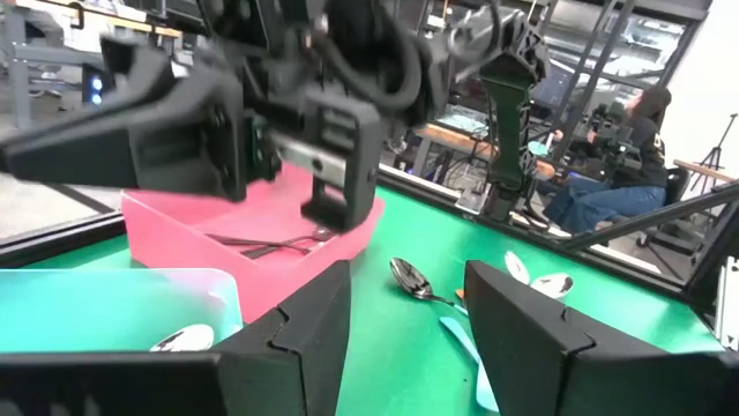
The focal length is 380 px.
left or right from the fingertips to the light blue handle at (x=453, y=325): right
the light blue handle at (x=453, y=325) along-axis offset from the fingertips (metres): 0.24
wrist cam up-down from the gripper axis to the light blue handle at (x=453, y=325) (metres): 0.20 down
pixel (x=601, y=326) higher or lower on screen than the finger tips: lower
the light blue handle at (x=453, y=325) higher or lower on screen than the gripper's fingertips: lower
